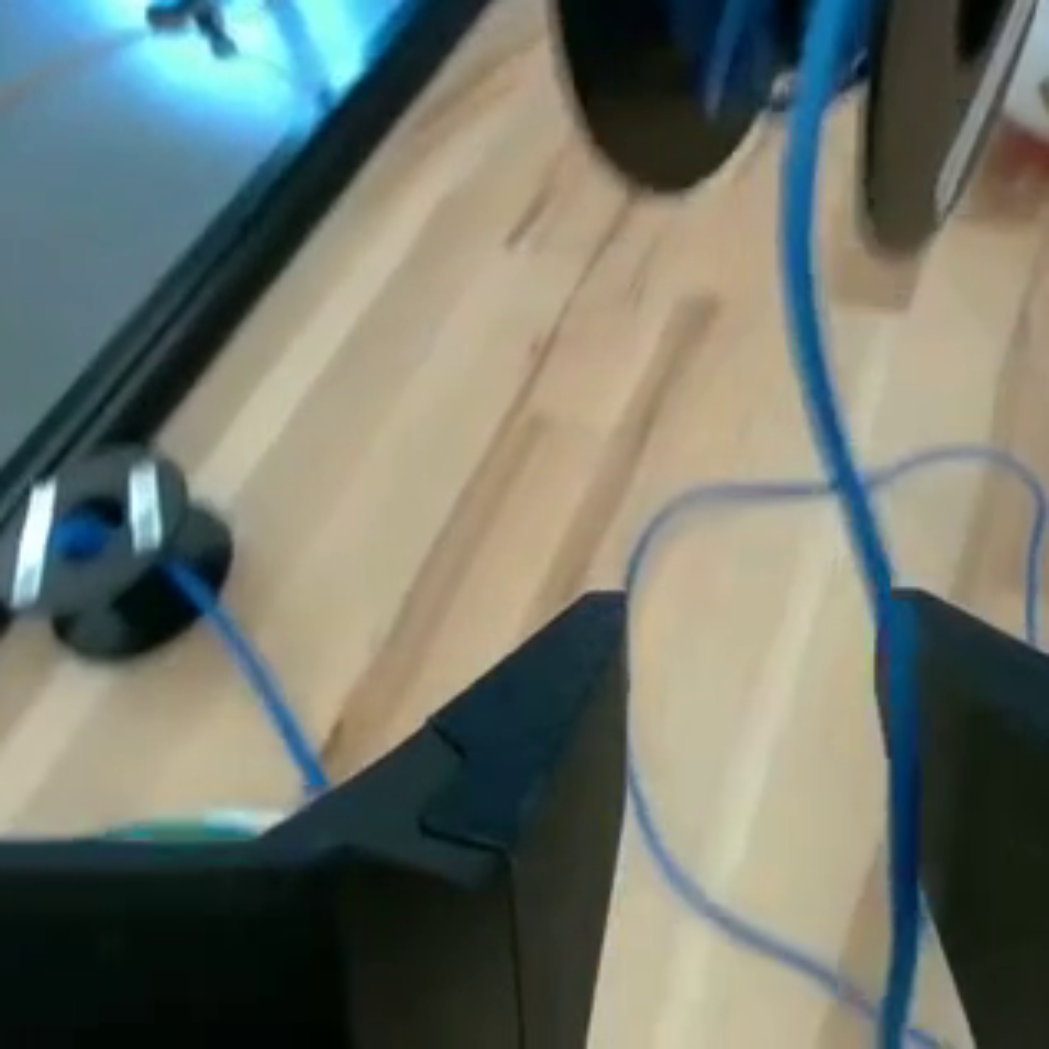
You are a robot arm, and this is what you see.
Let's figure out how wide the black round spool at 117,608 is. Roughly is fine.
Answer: 7 centimetres or so.
